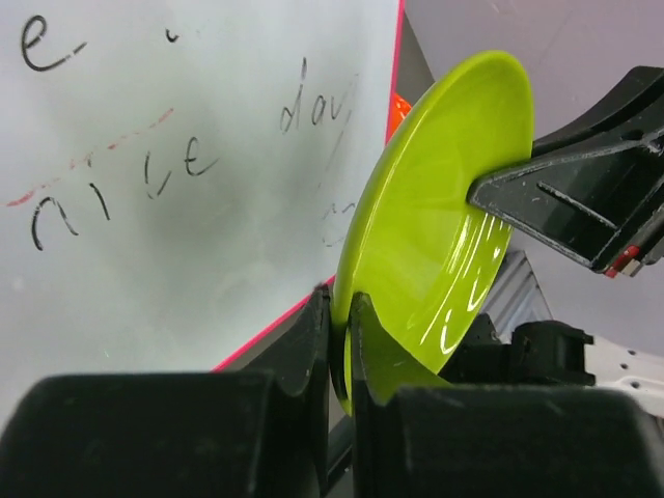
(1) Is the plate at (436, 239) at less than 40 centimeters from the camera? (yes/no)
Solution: yes
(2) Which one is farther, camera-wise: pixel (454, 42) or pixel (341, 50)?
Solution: pixel (454, 42)
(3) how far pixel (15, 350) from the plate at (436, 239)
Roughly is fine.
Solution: 20 centimeters
